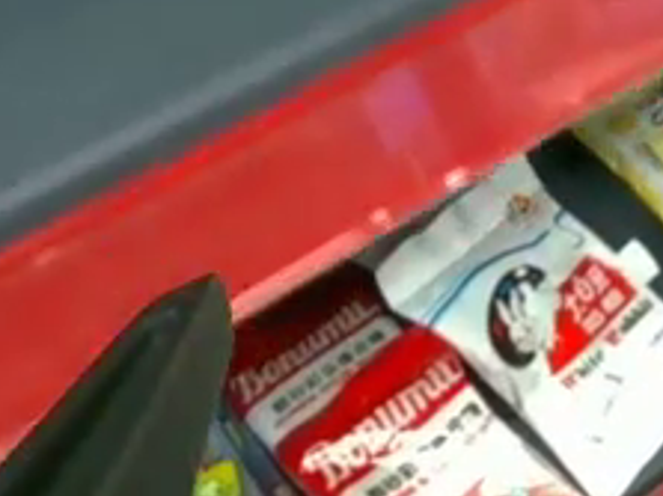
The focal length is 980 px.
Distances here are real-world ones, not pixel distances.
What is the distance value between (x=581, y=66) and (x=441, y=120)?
0.144 ft

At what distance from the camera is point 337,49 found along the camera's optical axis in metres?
0.24

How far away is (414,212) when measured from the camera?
0.837 ft

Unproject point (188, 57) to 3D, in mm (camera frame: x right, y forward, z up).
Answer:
(-32, 251, 44)

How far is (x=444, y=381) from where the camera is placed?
23.66 inches

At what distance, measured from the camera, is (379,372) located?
623 mm

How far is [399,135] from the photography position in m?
0.25

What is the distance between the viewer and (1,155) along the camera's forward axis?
0.801ft

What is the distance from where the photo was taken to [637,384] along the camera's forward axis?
0.60 metres

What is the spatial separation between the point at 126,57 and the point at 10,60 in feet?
0.10

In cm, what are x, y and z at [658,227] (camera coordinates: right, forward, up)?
(24.1, 69.3, 1.7)

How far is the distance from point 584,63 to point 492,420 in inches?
14.38

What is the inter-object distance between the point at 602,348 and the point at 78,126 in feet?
1.44

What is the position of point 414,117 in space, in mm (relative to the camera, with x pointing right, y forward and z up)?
(22, 246, 32)

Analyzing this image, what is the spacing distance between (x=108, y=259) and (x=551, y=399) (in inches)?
16.57

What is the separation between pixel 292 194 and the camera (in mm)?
242

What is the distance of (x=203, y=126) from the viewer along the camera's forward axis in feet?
0.78

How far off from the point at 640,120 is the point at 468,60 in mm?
534
